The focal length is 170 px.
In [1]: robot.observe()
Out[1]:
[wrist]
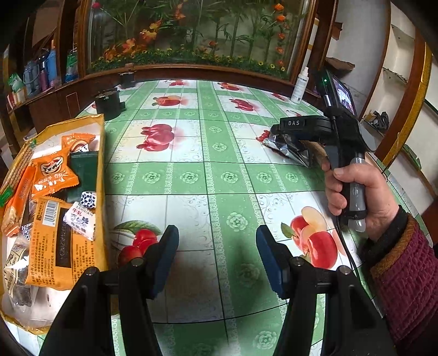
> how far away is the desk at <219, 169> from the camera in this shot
23.1 cm
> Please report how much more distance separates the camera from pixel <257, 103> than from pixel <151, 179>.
27.4 cm
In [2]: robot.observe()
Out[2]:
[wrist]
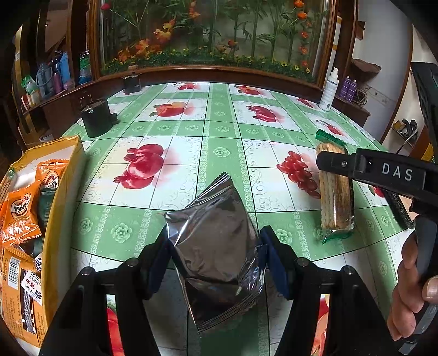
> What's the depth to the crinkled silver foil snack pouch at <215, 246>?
9.6 cm
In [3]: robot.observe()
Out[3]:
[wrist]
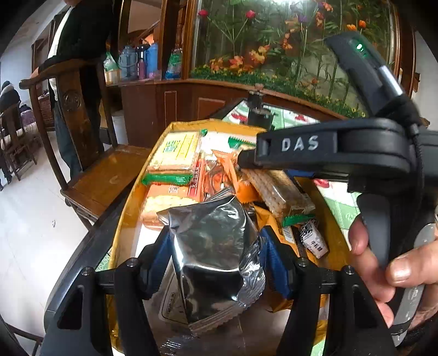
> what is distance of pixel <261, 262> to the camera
9.0 cm
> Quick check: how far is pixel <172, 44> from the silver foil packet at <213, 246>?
165.3 cm
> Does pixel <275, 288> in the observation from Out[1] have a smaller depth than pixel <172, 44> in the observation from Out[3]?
yes
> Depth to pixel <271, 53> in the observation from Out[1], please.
107.5 cm
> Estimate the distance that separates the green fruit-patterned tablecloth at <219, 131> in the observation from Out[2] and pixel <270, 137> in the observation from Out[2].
8.8 cm
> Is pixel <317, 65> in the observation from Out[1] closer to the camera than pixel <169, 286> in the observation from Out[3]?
no
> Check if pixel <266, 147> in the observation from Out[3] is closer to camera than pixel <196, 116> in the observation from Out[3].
yes
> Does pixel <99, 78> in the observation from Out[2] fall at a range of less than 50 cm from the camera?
no
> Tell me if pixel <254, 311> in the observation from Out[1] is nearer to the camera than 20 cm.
yes
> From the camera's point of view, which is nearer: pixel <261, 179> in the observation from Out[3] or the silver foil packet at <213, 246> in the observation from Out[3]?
the silver foil packet at <213, 246> in the observation from Out[3]
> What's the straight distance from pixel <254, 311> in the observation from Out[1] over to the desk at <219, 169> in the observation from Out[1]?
17.8 cm
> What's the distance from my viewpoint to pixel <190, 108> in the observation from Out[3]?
135.8 cm
